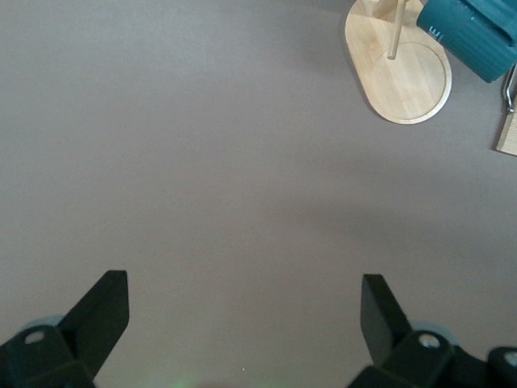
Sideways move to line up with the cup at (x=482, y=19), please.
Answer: Close to 20.3 cm to the right.
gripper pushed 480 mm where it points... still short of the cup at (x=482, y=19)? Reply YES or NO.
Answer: NO
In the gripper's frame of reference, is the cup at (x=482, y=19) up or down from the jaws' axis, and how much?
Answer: You'd move 16.0 cm up.
